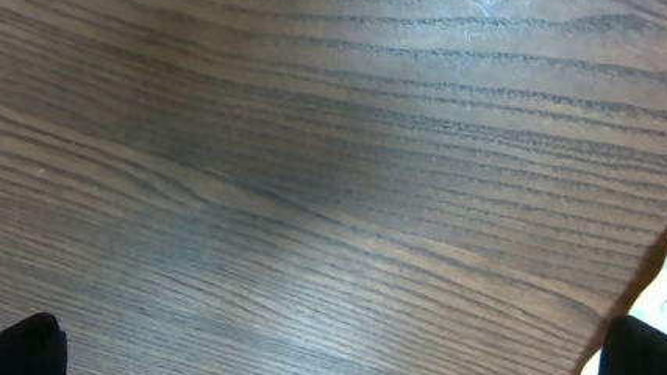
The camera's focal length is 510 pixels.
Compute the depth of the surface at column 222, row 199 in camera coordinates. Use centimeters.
It's 22.5 cm away.

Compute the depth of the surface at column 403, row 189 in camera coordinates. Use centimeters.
It's 22.5 cm away.

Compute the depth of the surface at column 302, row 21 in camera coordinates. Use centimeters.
It's 20.1 cm away.

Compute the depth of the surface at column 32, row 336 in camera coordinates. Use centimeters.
It's 8.3 cm away.

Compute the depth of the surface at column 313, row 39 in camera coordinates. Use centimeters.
It's 20.3 cm away.

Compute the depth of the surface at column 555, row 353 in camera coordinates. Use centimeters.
It's 25.4 cm away.

